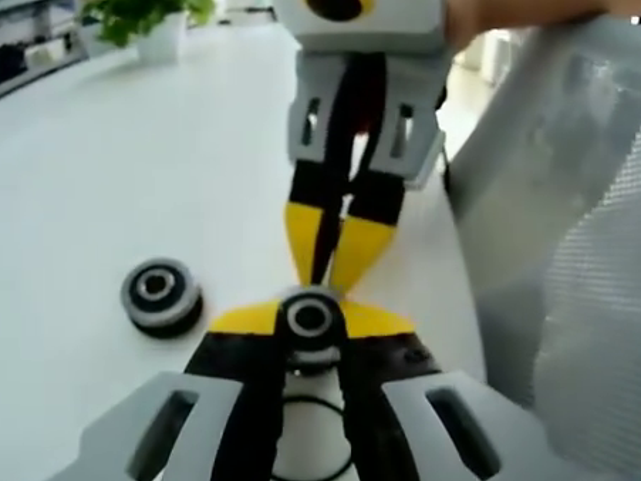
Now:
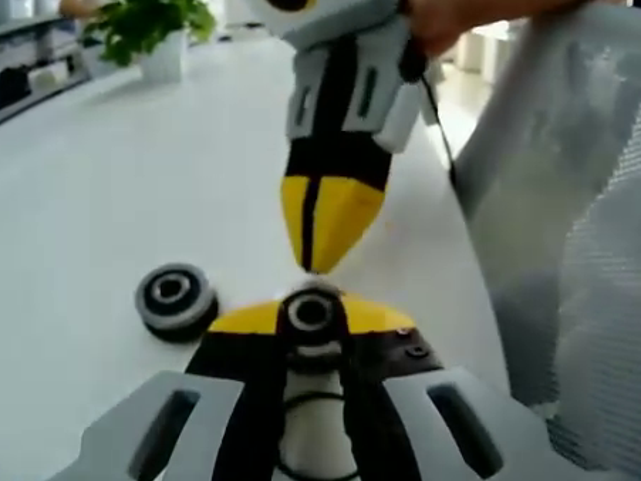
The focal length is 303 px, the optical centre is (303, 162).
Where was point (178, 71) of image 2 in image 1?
[175, 54]
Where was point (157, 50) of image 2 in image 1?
[154, 32]
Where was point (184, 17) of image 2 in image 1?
[183, 0]
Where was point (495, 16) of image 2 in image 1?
[504, 23]
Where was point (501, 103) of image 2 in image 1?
[500, 107]
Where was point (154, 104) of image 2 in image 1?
[149, 87]
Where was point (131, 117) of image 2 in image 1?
[125, 100]
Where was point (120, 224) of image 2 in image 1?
[109, 212]
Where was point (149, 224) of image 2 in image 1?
[139, 213]
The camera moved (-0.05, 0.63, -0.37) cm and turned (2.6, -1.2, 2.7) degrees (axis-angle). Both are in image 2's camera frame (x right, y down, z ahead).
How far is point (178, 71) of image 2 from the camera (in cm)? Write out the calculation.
Match in image 1: (175, 54)
Lens distortion: too large to triangulate
Depth by eye ≈ 73.5 cm
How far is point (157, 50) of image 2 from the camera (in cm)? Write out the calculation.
Match in image 1: (154, 32)
Lens distortion: too large to triangulate
Depth by eye ≈ 67.6 cm
